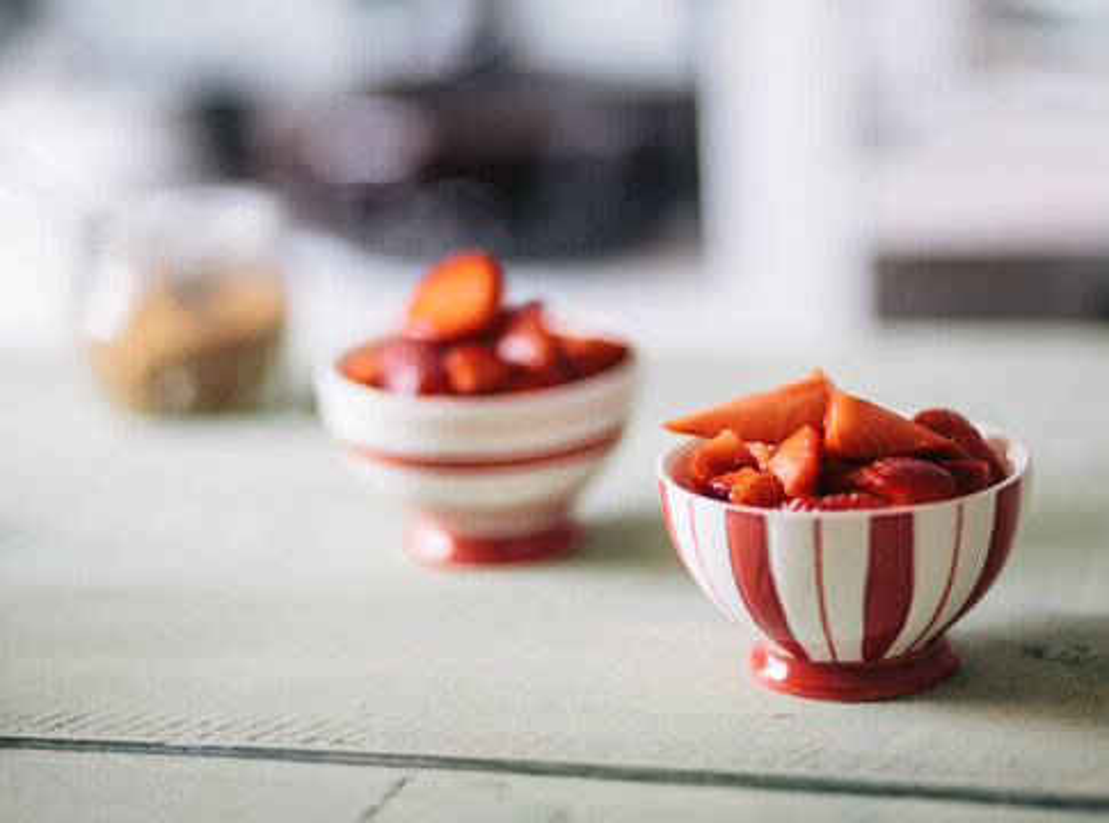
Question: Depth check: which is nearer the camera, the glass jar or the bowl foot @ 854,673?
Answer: the bowl foot

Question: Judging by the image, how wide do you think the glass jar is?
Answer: roughly 92 mm

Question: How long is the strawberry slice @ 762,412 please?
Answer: roughly 47 mm

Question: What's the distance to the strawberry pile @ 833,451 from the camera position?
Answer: roughly 672 mm

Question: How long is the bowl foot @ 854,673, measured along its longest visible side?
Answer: roughly 59 mm

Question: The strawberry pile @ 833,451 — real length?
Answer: roughly 98 mm

